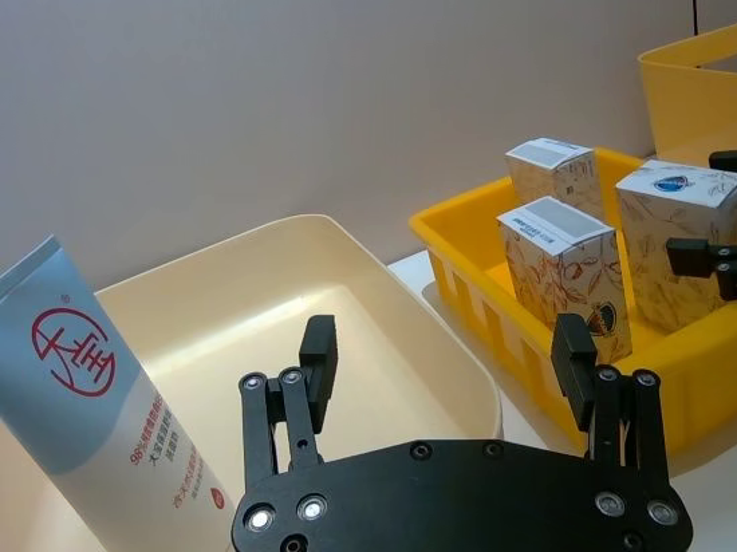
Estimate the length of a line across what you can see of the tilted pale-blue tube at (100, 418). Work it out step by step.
Physical size ≈ 5.3 cm
Edges: (35, 462), (152, 384)
Size in pixels = √((152 − 35)² + (462 − 384)²) = 141 px
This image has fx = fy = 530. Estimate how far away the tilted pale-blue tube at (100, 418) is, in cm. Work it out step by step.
Depth = focal length × physical size / size in pixels = 530 × 5.3 / 141 = 19.9 cm
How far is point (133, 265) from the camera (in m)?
0.434
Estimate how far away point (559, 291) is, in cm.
25.9
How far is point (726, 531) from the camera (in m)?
0.217
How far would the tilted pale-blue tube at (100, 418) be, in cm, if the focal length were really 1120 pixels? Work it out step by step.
Depth = focal length × physical size / size in pixels = 1120 × 5.3 / 141 = 42.1 cm
